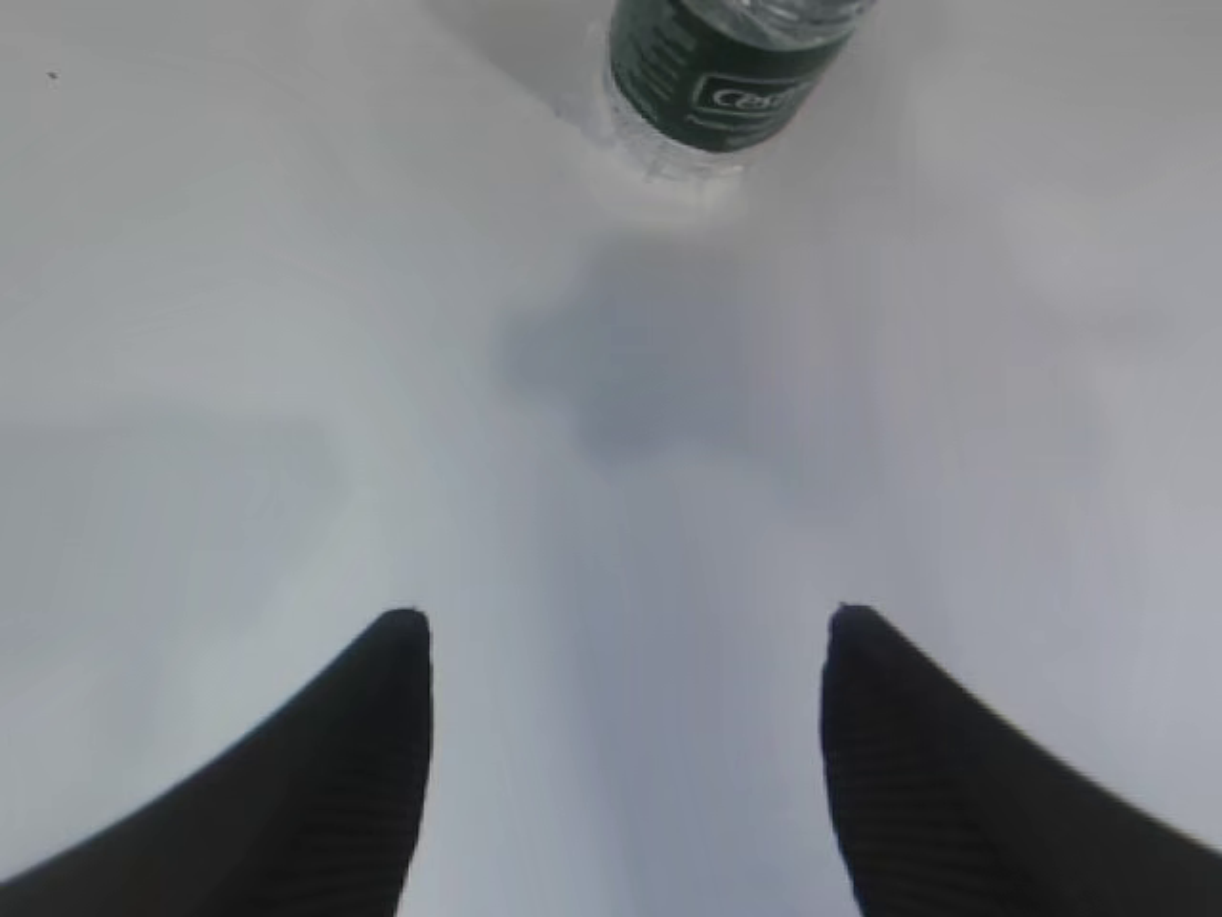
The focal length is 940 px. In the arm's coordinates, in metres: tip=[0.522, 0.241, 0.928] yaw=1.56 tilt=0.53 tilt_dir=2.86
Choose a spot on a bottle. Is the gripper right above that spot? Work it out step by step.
Bottle: pixel (707, 77)
Where the gripper would land: (546, 615)
Error right in the picture ~ 0.027 m
Error up in the picture ~ 0.117 m
Picture right, in the arm's axes = (cos(yaw), sin(yaw)) = (cos(1.56), sin(1.56)) = (0.011, 1.000)
Picture up, in the arm's axes = (-sin(yaw), cos(yaw)) = (-1.000, 0.011)
Move = error right * picture right + error up * picture up = 0.027 * (0.011, 1.000) + 0.117 * (-1.000, 0.011) = (-0.117, 0.028) m
New position = tip + move = (0.522, 0.241) + (-0.117, 0.028) = (0.405, 0.269) m
Length of the move = sqrt((-0.117)**2 + 0.028**2) = 0.120 m
Lined up (within 0.02 m)? 0.120 >= 0.02, so no
